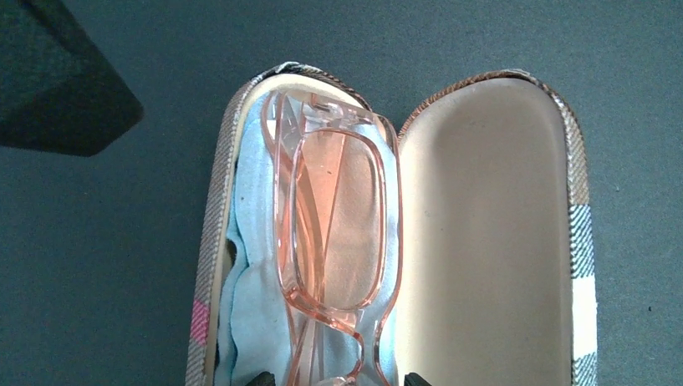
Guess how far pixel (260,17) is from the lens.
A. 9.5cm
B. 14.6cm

B. 14.6cm

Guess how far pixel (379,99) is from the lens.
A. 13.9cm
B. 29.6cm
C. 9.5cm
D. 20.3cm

A. 13.9cm

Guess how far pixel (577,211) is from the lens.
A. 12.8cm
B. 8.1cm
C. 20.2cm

B. 8.1cm

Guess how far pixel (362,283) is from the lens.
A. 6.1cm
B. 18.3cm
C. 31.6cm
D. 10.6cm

D. 10.6cm

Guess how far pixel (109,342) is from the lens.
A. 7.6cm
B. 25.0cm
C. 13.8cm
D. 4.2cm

C. 13.8cm

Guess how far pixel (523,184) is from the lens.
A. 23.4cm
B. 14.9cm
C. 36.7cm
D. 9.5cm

D. 9.5cm

